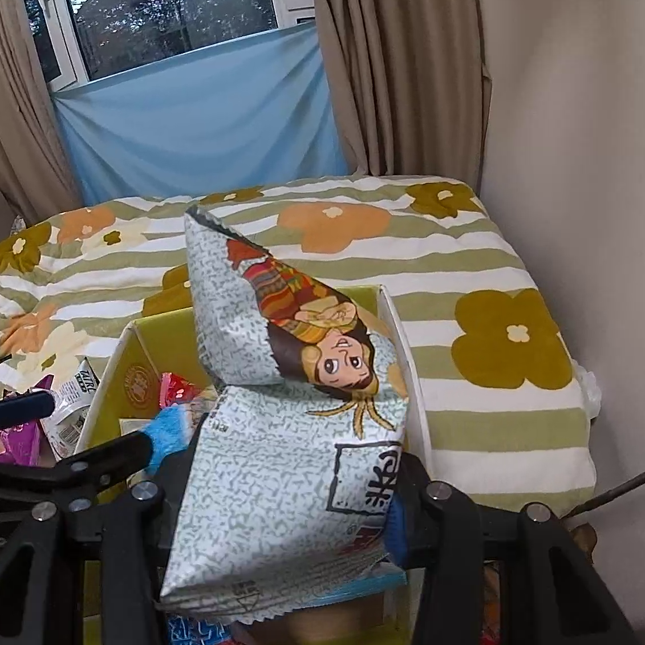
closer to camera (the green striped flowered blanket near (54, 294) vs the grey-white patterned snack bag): grey-white patterned snack bag
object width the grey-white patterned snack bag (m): 0.052
